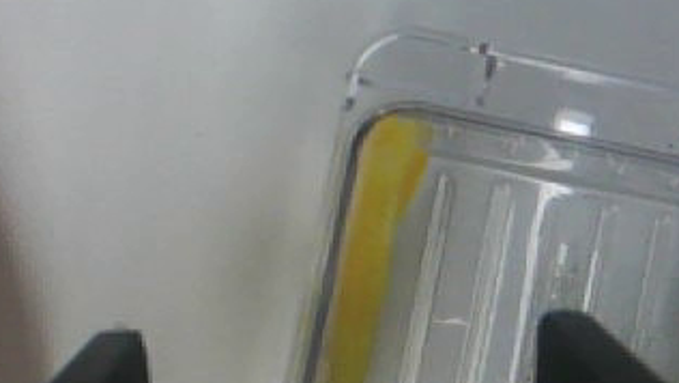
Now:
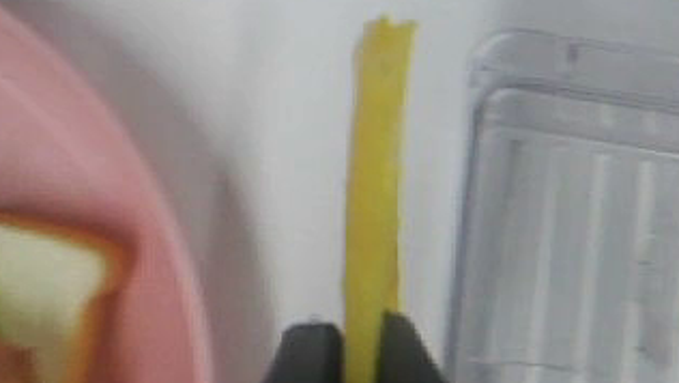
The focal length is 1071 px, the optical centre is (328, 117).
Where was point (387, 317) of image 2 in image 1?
on the gripper
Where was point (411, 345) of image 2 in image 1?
on the gripper
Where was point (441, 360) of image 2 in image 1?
out of view
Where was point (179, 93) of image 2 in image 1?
out of view
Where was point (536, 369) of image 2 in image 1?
out of view
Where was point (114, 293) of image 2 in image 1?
out of view
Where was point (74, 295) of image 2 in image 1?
out of view
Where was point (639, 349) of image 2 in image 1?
out of view
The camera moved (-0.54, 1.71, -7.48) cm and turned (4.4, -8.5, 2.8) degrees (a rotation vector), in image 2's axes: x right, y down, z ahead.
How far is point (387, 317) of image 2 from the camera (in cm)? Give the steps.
Same point in image 1: it moves with the camera, so can't triangulate
Estimated depth ≈ 11.8 cm
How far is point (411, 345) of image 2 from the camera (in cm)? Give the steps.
Same point in image 1: it moves with the camera, so can't triangulate
Estimated depth ≈ 10.9 cm
